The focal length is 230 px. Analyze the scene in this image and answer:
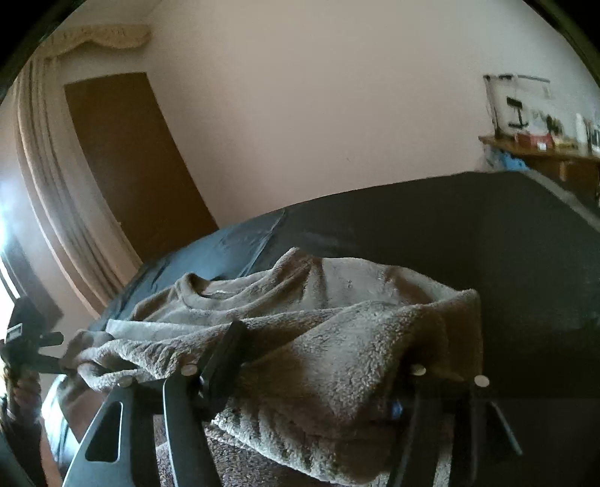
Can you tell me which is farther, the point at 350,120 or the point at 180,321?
the point at 350,120

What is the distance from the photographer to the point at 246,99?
4.046ft

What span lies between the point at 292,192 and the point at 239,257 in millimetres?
1267

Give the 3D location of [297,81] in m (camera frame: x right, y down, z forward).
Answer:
(-0.036, -1.110, 1.094)

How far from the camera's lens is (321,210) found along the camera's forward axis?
0.468 metres

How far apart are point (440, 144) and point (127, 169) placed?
2.059 m

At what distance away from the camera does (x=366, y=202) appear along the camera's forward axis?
0.422 meters

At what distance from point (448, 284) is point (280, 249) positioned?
28.0cm

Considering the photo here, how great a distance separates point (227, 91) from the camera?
1212 millimetres

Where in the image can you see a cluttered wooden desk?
(544,154)

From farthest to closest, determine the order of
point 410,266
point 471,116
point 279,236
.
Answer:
point 471,116, point 279,236, point 410,266

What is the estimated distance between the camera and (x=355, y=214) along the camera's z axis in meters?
0.404

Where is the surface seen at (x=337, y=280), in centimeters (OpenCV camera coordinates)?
(3.7, 1.7, 24.6)

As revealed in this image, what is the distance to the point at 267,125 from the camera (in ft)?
4.375

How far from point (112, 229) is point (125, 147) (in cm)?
73.7

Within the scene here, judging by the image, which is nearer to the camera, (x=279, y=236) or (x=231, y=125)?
(x=279, y=236)

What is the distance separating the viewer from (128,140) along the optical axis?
115.2 centimetres

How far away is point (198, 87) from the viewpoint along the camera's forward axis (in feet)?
3.979

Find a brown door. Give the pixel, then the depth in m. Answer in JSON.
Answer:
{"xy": [128, 165], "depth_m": 1.172}
